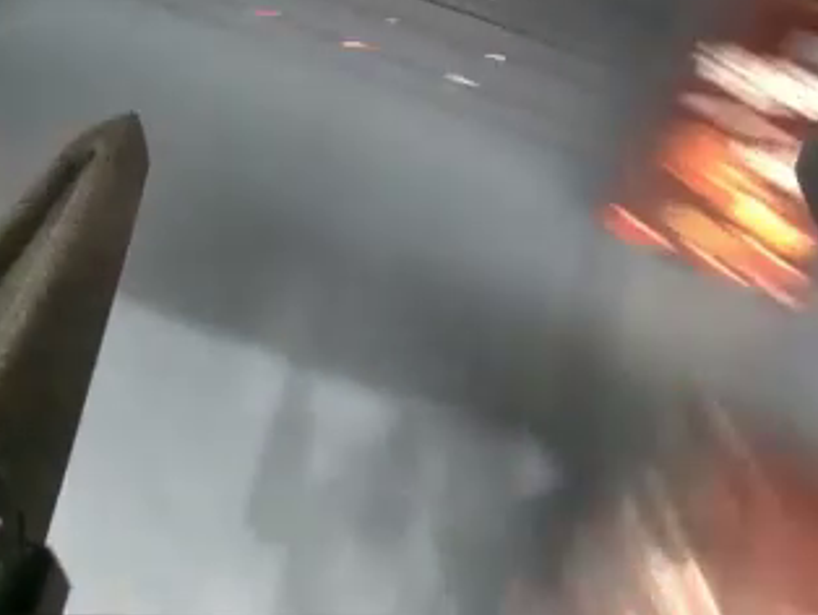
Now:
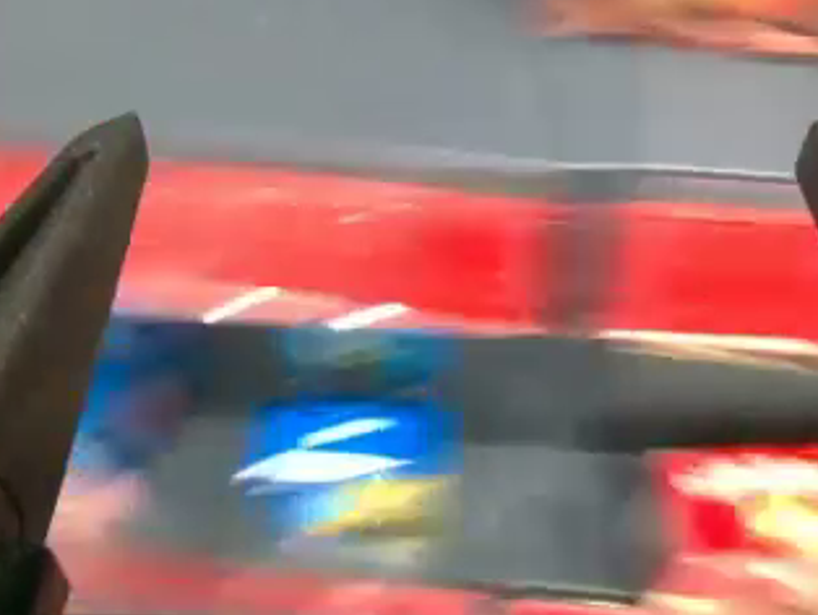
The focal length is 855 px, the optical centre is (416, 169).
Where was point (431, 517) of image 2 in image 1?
out of view
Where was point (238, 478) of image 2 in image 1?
out of view
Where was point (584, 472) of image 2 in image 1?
out of view
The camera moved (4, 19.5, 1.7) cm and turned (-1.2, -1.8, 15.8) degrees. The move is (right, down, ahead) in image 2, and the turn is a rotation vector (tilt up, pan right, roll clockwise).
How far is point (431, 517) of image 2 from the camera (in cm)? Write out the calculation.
Same point in image 1: out of view, so can't triangulate
Estimated depth ≈ 51.7 cm
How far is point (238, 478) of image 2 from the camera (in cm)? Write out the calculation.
Same point in image 1: out of view, so can't triangulate
Estimated depth ≈ 54.1 cm
